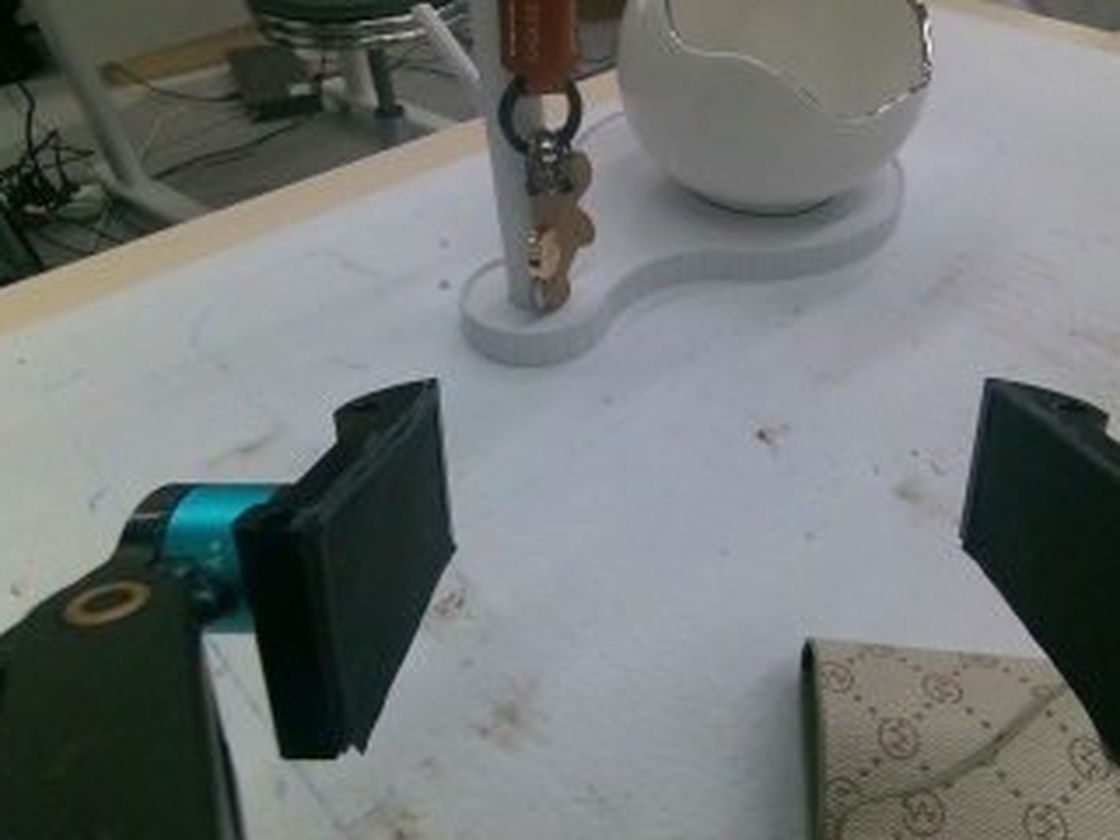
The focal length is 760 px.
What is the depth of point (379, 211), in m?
0.372
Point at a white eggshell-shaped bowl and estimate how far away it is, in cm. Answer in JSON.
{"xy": [771, 85], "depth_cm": 28.0}
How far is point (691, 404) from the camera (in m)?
0.276
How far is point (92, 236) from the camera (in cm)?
147.0
